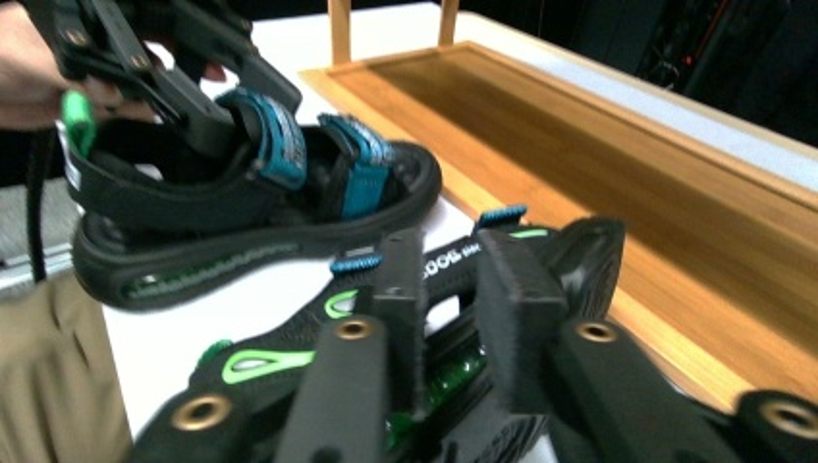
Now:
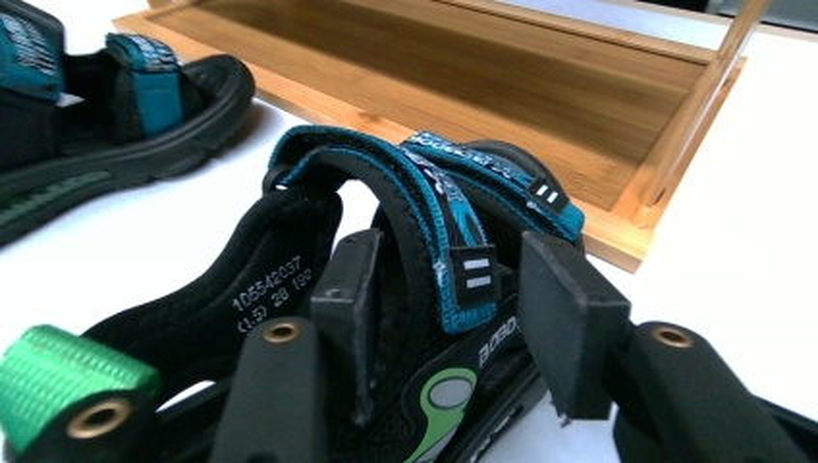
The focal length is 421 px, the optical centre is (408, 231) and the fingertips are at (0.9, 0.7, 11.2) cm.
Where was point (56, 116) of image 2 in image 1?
[281, 194]
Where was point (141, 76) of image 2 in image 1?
[361, 168]
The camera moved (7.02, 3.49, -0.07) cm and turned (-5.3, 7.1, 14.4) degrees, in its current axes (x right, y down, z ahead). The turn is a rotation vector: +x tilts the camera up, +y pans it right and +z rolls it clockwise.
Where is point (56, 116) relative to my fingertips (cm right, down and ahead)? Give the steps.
Same point in image 1: (281, 194)
Lens distortion: small
Corrected for the turn = (281, 194) rotated by (5.3, -7.1, -14.4) degrees = (210, 194)
Parallax in x = 210 - 56 = 154 px
Pixels from centre = 210 - 408 = -198 px
Depth = (focal length * move right - pixels from centre * move ahead) / parallax = (421 * 7.02 - (-198) * (-0.07)) / 154 = (2955.42 - 13.86) / 154 = 2941.56 / 154 = 19.1 cm
Right of the camera ≈ -16.1 cm
Down from the camera ≈ -5.3 cm
From the fingertips = (right, down, depth) - fingertips = (-16.1, -5.3, 19.1) - (0.9, 0.7, 11.2) = (-17.0, -6.0, 7.9) cm
Between the fingers? no
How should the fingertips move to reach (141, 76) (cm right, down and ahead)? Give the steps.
Same point in image 1: (361, 168)
Lens distortion: small
Corrected for the turn = (361, 168) rotated by (5.3, -7.1, -14.4) degrees = (286, 147)
Parallax in x = 286 - 141 = 145 px
Pixels from centre = 286 - 408 = -122 px
Depth = (focal length * move right - pixels from centre * move ahead) / parallax = (421 * 7.02 - (-122) * (-0.07)) / 145 = (2955.42 - 8.54) / 145 = 2946.88 / 145 = 20.3 cm
Right of the camera ≈ -13.0 cm
Down from the camera ≈ -7.6 cm
From the fingertips = (right, down, depth) - fingertips = (-13.0, -7.6, 20.3) - (0.9, 0.7, 11.2) = (-13.9, -8.3, 9.1) cm
Between the fingers? no
